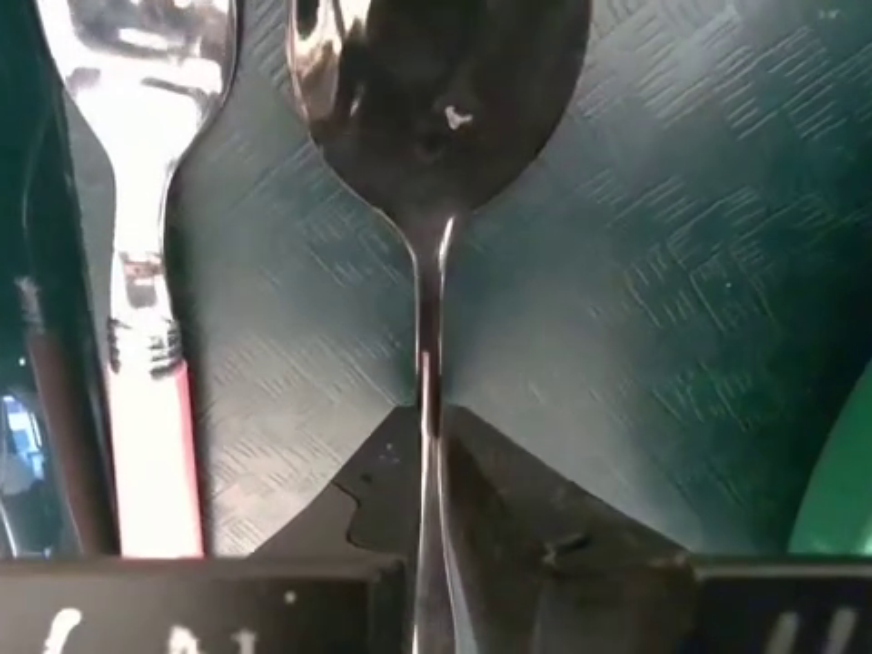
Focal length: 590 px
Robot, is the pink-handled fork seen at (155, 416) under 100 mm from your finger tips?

Yes.

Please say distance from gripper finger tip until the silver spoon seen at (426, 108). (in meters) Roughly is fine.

0.06

